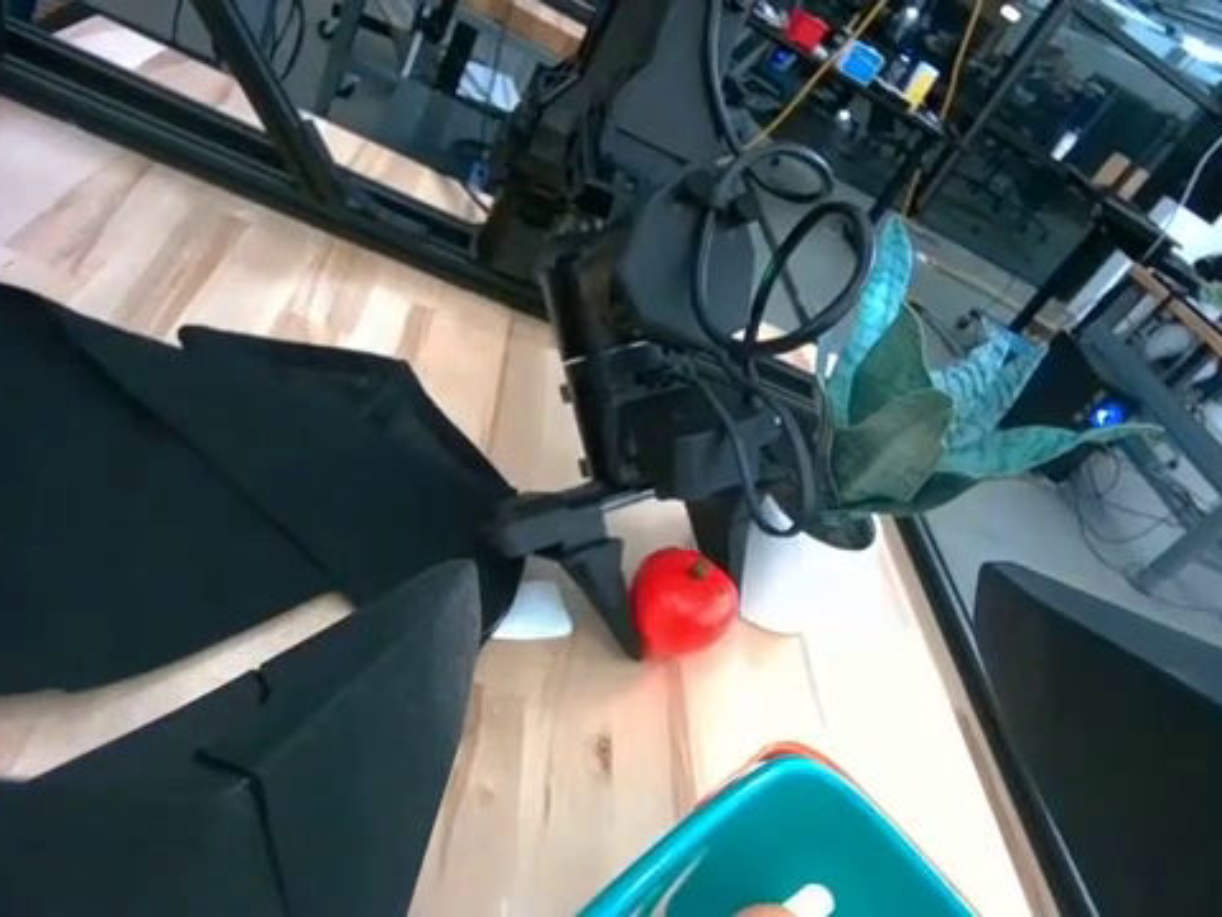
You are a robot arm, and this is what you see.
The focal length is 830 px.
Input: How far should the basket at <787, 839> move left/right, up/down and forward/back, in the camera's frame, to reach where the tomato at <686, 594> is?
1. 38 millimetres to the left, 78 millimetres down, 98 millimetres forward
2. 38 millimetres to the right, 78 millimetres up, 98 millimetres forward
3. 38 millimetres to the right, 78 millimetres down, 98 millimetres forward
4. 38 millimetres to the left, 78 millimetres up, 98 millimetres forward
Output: 4. 38 millimetres to the left, 78 millimetres up, 98 millimetres forward
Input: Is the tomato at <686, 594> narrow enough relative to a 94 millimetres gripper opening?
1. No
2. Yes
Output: 2. Yes
